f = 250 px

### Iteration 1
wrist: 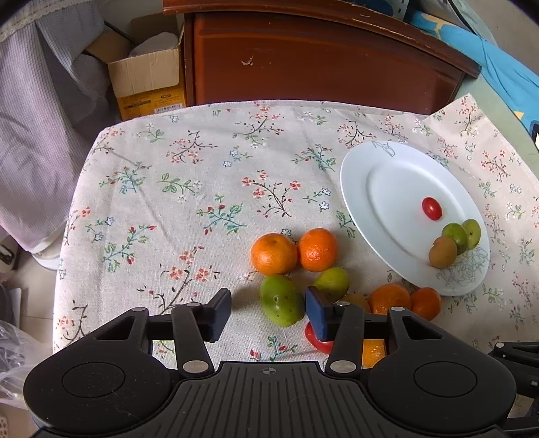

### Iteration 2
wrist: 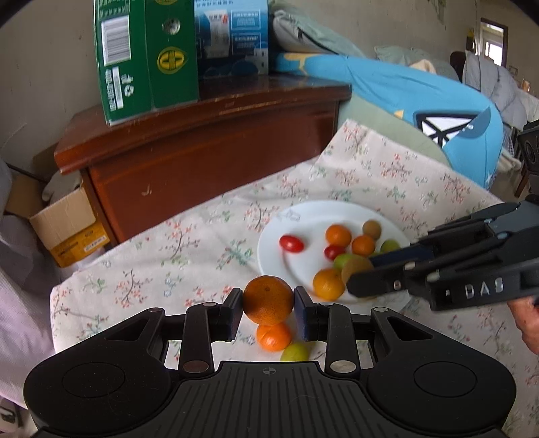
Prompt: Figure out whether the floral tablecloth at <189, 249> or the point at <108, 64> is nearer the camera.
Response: The point at <108, 64>.

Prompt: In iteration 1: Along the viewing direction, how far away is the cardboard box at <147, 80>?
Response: About 32.7cm.

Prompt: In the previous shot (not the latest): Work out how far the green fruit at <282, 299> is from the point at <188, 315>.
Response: About 7.3cm.

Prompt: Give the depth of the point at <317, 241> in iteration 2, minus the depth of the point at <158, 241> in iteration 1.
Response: 13.5cm.

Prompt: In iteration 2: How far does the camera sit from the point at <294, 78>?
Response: About 42.9cm.

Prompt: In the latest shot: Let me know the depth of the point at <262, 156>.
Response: About 39.5cm.

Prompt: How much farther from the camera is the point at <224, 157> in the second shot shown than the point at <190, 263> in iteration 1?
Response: 16.7cm.

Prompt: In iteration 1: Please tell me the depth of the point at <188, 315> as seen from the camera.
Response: About 9.2cm.

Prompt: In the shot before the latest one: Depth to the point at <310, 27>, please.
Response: About 21.6cm.

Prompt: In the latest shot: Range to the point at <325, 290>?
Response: About 24.5cm.

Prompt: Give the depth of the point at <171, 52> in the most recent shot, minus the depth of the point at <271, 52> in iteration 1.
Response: -3.4cm.

